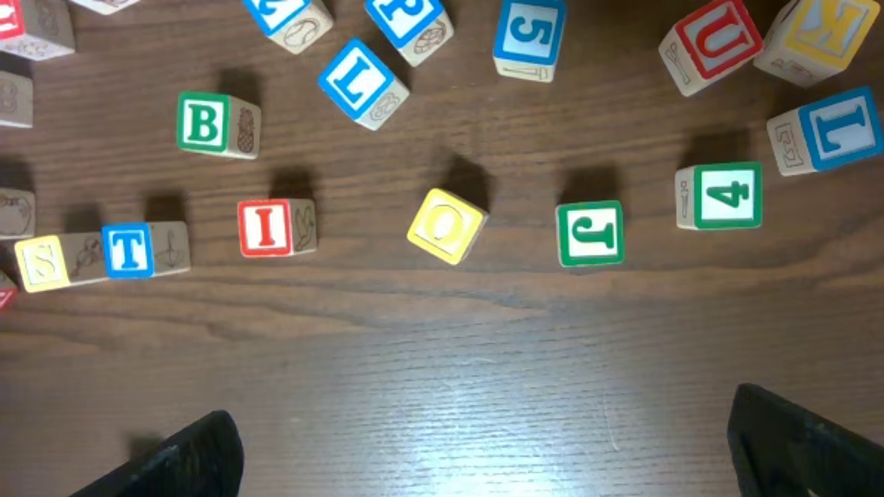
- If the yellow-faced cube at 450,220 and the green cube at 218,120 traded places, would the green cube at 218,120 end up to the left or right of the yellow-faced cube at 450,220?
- Right
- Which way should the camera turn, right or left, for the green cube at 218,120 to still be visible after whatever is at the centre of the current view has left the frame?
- Left
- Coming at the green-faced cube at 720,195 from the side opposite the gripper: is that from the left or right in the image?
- Right
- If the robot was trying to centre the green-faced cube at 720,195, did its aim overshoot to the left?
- Yes
